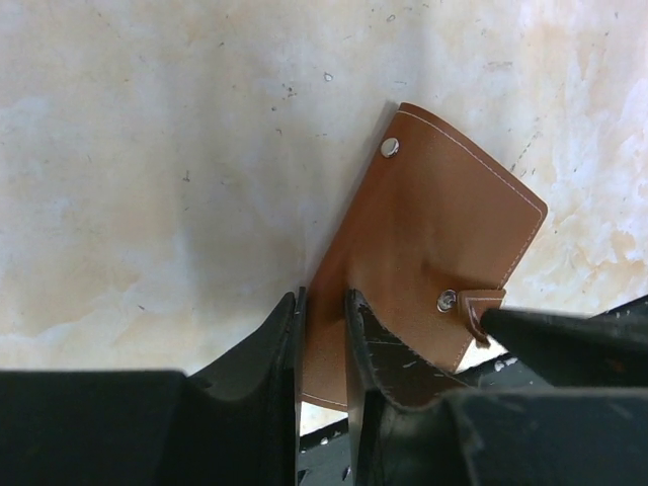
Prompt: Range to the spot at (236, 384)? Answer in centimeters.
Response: 7.3 centimeters.

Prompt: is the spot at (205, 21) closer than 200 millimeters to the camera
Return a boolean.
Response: true

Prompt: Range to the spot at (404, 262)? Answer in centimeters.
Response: 16.3 centimeters.

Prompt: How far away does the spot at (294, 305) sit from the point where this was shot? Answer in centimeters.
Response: Depth: 12.6 centimeters.

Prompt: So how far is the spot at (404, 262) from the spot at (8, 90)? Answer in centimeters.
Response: About 12.8 centimeters apart.

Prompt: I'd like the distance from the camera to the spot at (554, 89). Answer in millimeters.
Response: 182 millimeters, roughly.

